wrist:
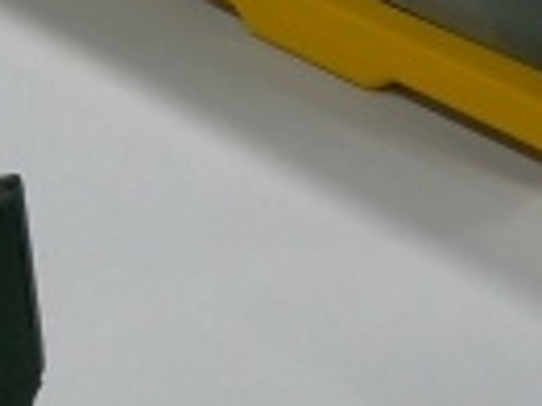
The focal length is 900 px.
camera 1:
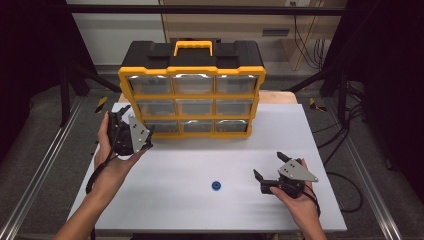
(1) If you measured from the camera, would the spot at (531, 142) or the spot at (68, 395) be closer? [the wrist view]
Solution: spot at (68, 395)
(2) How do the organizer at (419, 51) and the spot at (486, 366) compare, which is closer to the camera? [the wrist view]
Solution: spot at (486, 366)
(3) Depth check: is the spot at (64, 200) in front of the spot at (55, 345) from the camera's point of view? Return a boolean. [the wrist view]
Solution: False
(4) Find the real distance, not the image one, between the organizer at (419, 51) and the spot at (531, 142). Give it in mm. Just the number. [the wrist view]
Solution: 43
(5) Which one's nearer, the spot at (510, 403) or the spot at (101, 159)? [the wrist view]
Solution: spot at (510, 403)
